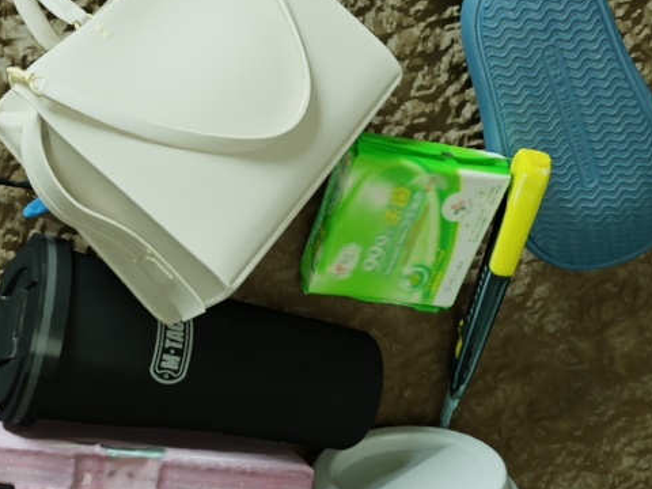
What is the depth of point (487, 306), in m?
0.729
